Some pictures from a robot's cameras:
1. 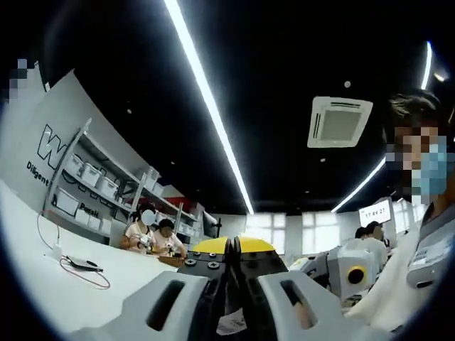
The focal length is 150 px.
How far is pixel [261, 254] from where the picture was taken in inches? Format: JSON {"value_in": 3.2}
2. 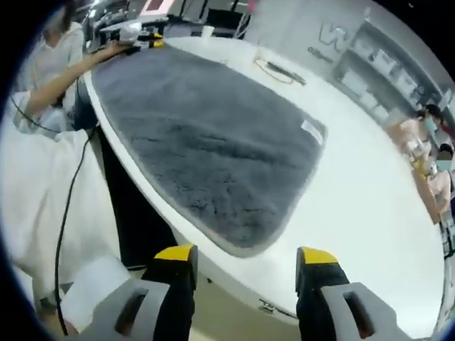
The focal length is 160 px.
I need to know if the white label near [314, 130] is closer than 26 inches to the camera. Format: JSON {"value": true}
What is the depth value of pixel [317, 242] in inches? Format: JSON {"value_in": 5.6}
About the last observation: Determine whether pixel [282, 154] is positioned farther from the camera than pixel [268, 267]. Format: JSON {"value": true}
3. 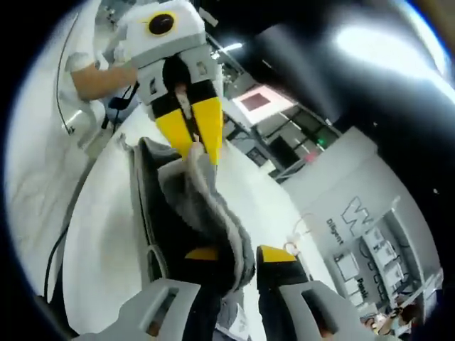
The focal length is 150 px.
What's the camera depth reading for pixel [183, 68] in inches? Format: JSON {"value_in": 4.3}
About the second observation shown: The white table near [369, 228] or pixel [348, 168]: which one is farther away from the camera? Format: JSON {"value": "pixel [348, 168]"}
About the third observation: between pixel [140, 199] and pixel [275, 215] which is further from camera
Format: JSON {"value": "pixel [275, 215]"}
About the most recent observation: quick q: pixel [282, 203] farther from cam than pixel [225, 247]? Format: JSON {"value": true}
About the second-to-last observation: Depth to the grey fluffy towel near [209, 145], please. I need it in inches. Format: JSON {"value_in": 7.3}
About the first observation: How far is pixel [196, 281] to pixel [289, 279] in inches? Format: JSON {"value_in": 1.7}
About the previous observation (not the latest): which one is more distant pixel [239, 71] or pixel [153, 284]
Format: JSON {"value": "pixel [239, 71]"}
